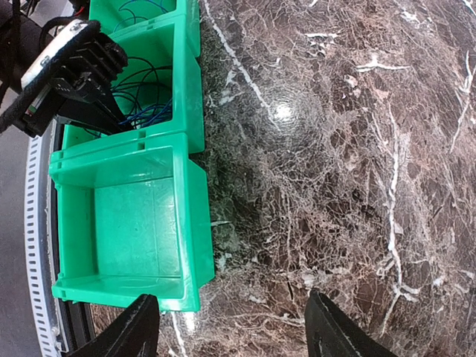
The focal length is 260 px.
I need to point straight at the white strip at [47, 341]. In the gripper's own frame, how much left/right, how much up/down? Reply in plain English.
You'd move 25.9 centimeters to the left and 22.4 centimeters down.
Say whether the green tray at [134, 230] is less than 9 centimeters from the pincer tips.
No.
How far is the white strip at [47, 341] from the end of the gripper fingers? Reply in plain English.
Approximately 34.7 centimeters.
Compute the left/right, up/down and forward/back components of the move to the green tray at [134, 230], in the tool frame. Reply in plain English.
In the end effector's own frame, reaching the green tray at [134, 230] takes a move of 10.0 centimeters to the left, 6.6 centimeters down and 13.8 centimeters forward.
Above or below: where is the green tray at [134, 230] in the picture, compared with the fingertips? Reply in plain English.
In the picture, the green tray at [134, 230] is above the fingertips.
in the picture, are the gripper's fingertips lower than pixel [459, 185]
Yes.
